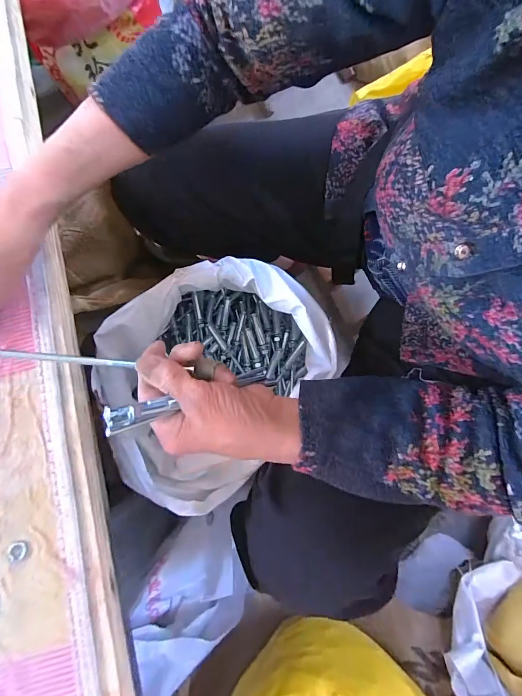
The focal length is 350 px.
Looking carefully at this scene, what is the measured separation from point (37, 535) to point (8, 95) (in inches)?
15.66

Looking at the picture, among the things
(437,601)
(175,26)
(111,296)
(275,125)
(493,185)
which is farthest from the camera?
(437,601)

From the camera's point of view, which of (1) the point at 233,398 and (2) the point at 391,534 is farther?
(2) the point at 391,534

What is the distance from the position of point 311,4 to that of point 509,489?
350 mm

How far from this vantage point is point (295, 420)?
11.39 inches

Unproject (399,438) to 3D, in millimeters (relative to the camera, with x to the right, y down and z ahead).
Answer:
(108, 65, 287)

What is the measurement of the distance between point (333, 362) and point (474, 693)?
377 millimetres

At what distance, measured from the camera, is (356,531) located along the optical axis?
0.356m

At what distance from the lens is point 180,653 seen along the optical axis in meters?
0.473

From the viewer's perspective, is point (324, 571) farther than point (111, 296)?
No

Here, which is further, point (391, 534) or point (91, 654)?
point (391, 534)

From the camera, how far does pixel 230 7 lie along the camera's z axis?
200 millimetres

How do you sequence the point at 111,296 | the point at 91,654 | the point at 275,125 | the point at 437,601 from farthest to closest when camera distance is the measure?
the point at 437,601
the point at 111,296
the point at 275,125
the point at 91,654

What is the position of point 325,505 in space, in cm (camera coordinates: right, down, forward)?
(6.3, 14.4, 37.1)

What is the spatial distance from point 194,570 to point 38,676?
293mm

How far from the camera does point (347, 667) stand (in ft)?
1.380

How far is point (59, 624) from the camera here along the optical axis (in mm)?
301

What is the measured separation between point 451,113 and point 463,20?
0.053 meters

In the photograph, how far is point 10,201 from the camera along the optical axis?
230 millimetres

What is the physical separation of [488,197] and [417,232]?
0.208ft

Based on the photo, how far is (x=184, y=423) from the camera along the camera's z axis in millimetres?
283

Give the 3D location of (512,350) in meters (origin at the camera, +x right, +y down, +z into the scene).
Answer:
(0.172, -0.002, 0.240)

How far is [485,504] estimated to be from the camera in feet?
0.947
